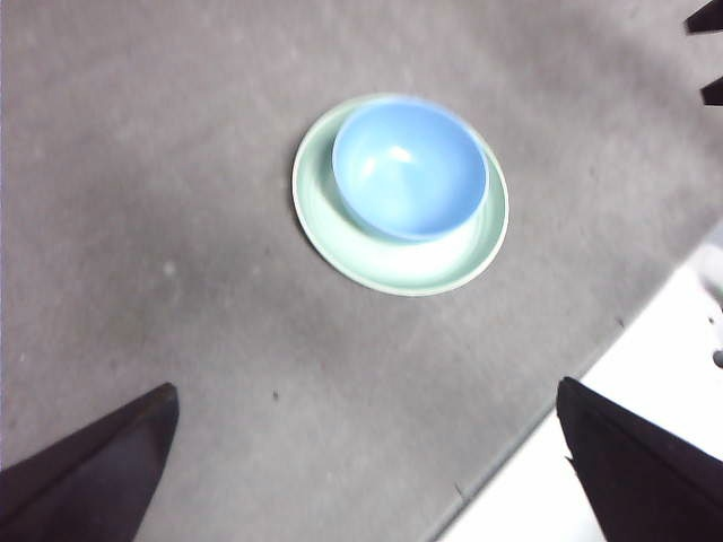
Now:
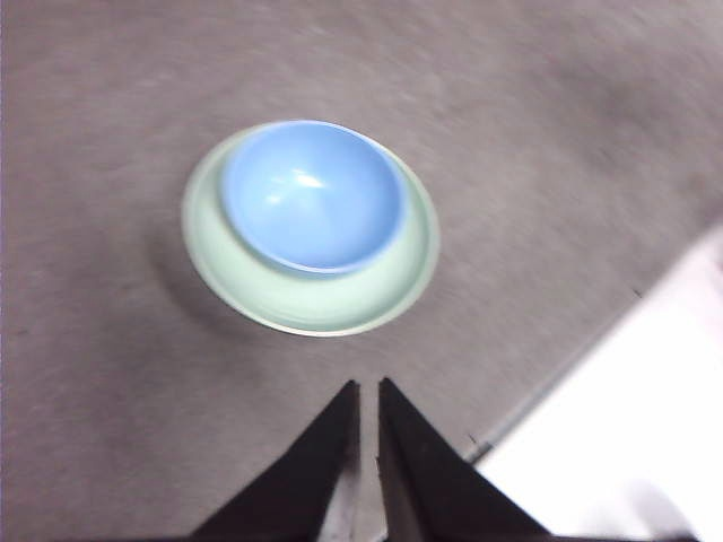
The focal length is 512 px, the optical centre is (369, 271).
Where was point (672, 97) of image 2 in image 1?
[661, 103]
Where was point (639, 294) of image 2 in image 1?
[623, 324]
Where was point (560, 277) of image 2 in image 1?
[544, 313]
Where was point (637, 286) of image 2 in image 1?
[621, 316]
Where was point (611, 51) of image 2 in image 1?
[599, 55]
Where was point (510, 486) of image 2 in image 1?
[494, 533]
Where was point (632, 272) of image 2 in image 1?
[615, 302]
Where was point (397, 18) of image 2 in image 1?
[374, 36]
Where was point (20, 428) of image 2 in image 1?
hidden
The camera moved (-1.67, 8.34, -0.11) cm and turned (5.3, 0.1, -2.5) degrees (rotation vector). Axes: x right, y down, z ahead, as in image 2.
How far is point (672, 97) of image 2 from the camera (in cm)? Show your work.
Match in image 1: (661, 103)
Lens distortion: small
Without the rotation = (661, 103) rotated by (-5.3, -0.1, 2.5) degrees = (659, 167)
Shift in y = 167 - 97 = 70 px
Pixels from centre = 167 - 271 = -104 px
Depth = (focal length * move down - pixels from centre * move ahead) / shift = (512 * 8.34 - (-104) * (-0.11)) / 70 = (4270.08 - 11.44) / 70 = 4258.64 / 70 = 60.8 cm
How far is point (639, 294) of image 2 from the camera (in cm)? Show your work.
Match in image 1: (623, 324)
Lens distortion: small
Without the rotation = (623, 324) rotated by (-5.3, -0.1, 2.5) degrees = (622, 384)
Shift in y = 384 - 294 = 90 px
Pixels from centre = 384 - 271 = 113 px
Depth = (focal length * move down - pixels from centre * move ahead) / shift = (512 * 8.34 - 113 * (-0.11)) / 90 = (4270.08 - (-12.43)) / 90 = 4282.51 / 90 = 47.6 cm
